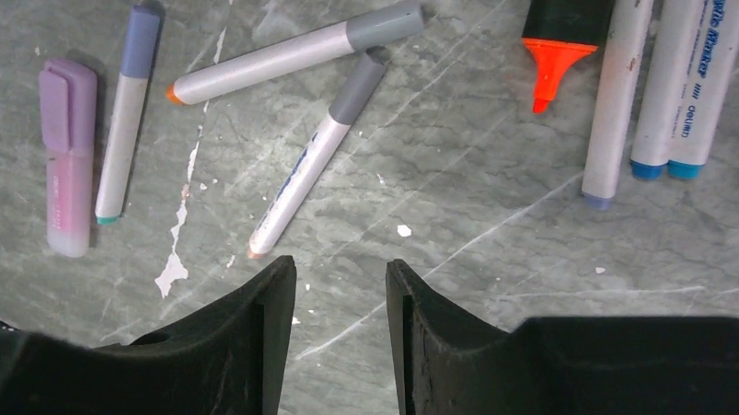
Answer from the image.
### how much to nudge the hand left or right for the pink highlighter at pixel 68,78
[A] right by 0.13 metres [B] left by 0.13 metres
B

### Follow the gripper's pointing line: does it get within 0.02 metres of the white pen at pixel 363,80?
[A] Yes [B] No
B

